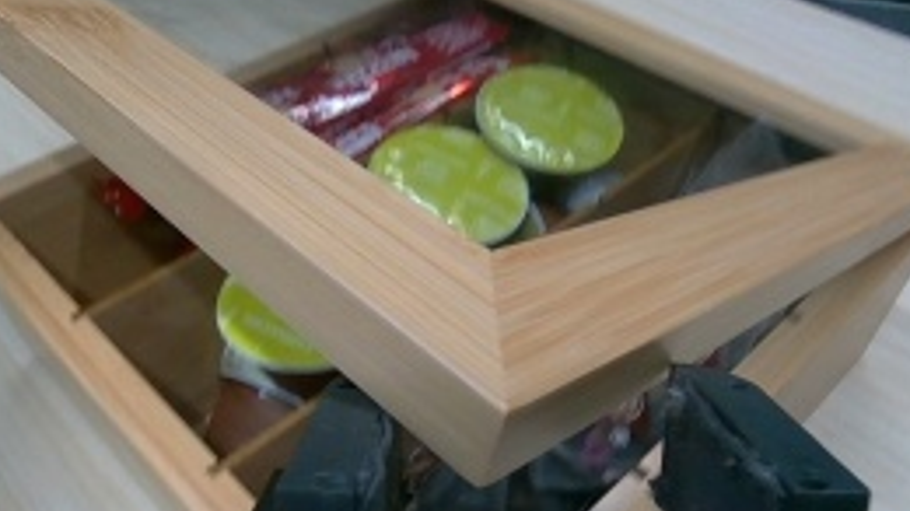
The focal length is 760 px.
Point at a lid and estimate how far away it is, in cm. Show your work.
Position in the image: (435, 162)
Opposite edges: (396, 133), (520, 218)
Size in pixels = √((520 − 396)² + (218 − 133)²) = 150 px
Physical size ≈ 5.2 cm
Depth = focal length × physical size ÷ size in pixels = 760 × 5.2 ÷ 150 = 26.3 cm
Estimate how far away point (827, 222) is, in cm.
17.2
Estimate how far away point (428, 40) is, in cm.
29.6
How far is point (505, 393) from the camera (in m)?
0.08
